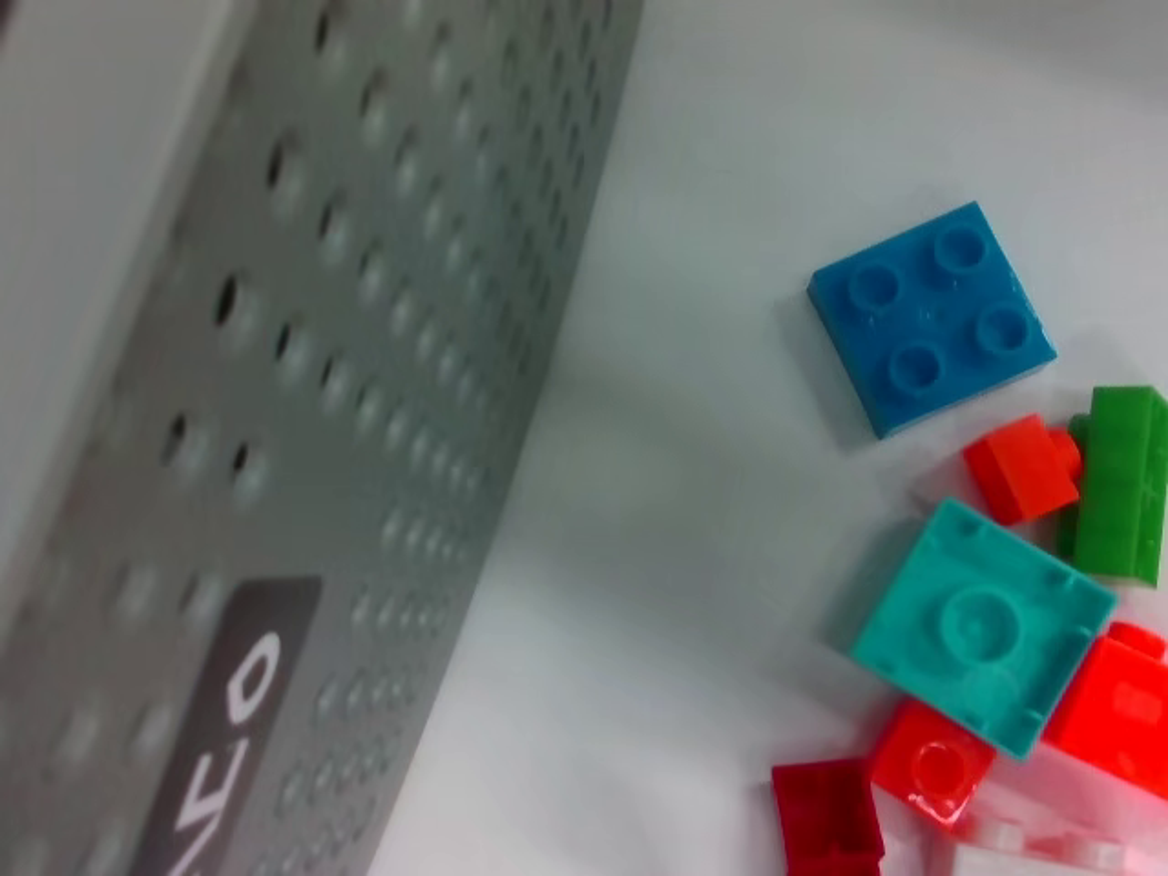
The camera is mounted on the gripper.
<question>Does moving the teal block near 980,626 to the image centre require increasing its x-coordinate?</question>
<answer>no</answer>
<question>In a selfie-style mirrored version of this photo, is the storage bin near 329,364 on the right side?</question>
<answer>yes</answer>
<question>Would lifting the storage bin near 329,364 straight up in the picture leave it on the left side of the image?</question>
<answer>yes</answer>
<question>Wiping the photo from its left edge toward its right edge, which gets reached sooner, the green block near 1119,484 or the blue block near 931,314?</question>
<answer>the blue block</answer>
